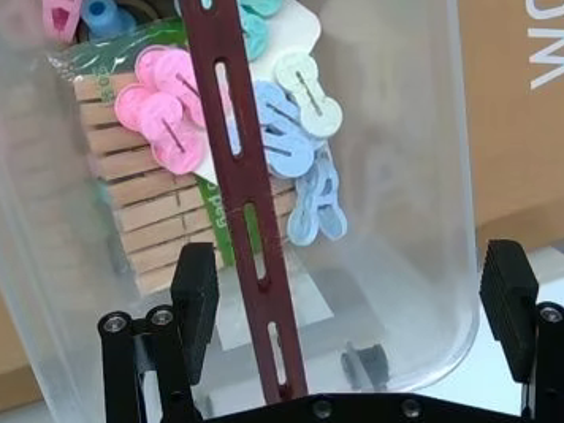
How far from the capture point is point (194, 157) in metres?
0.348

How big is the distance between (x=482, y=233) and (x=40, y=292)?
1.069 feet

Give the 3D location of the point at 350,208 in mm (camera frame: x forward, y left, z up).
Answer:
(427, -48, 2)

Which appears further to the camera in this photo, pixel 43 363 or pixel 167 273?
pixel 167 273

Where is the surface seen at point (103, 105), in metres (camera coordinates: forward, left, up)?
(0.343, 0.097, 0.058)

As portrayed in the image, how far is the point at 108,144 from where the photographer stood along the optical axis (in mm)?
348

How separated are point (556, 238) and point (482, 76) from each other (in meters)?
0.152

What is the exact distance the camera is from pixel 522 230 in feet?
1.545

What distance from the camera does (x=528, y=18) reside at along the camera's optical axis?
1.348 ft

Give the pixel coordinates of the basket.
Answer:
[422,56]

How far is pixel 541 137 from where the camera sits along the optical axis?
446 millimetres

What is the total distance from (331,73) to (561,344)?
0.912ft

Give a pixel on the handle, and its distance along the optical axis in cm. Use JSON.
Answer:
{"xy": [225, 103], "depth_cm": 22.7}

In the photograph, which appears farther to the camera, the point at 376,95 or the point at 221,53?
the point at 376,95

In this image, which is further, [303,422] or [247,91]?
[247,91]

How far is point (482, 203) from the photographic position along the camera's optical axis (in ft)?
1.492

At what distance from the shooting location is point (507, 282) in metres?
0.161

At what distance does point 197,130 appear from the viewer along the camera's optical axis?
1.151 ft

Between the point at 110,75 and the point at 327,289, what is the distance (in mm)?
183
